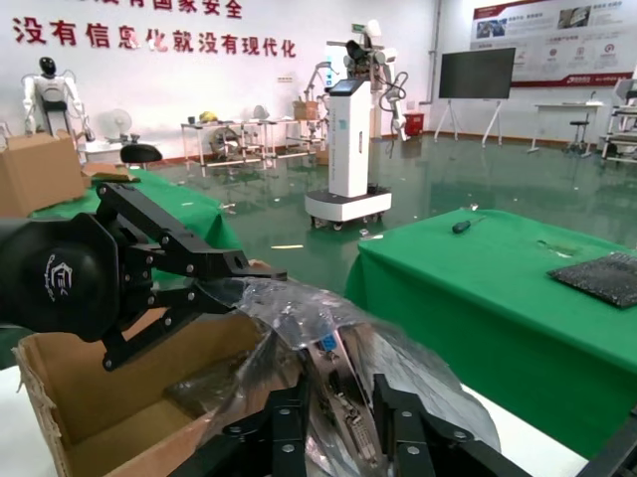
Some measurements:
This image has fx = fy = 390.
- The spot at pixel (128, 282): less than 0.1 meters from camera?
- No.
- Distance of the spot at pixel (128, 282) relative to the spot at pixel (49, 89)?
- The distance is about 5.53 meters.
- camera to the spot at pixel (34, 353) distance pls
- It's about 0.42 meters away.
